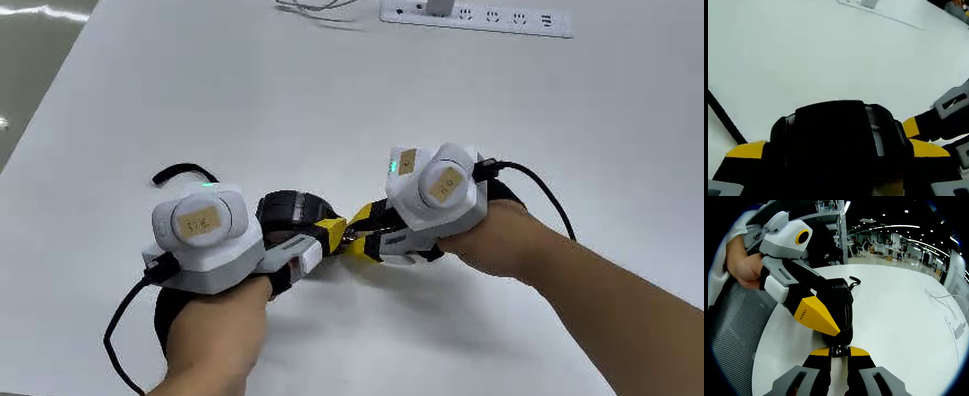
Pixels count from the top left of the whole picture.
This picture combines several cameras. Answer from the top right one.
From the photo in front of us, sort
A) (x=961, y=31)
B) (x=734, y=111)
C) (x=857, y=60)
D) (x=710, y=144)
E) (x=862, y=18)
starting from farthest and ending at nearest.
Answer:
(x=961, y=31)
(x=862, y=18)
(x=857, y=60)
(x=734, y=111)
(x=710, y=144)

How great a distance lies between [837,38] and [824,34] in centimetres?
2.3

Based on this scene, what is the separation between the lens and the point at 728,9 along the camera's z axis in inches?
9.51

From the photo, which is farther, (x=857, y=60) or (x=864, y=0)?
(x=864, y=0)

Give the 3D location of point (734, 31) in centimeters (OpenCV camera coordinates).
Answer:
(-15.1, -8.7, 21.6)

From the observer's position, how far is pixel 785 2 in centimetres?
32.0

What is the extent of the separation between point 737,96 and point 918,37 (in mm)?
453

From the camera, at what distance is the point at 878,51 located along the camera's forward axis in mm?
310

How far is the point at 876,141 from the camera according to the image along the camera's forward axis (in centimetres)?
9.3

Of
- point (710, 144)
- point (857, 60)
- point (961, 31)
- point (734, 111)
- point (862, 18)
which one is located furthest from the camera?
point (961, 31)

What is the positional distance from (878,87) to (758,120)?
0.16m

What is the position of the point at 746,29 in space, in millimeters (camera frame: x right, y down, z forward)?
(-137, -93, 228)

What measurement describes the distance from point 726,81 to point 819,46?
0.476ft

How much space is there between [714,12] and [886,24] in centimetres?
38.3

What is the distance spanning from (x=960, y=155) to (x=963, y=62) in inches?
18.13

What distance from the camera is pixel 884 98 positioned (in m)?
0.24

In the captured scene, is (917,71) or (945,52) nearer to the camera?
(917,71)

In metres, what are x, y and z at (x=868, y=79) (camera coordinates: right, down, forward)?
(0.041, -0.025, 0.251)

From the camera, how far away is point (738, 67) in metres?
0.18

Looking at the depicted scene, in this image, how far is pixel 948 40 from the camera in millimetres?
548

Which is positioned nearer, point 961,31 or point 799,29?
point 799,29

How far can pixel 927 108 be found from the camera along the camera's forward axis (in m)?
0.25

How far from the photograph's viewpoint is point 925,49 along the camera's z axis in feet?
1.31
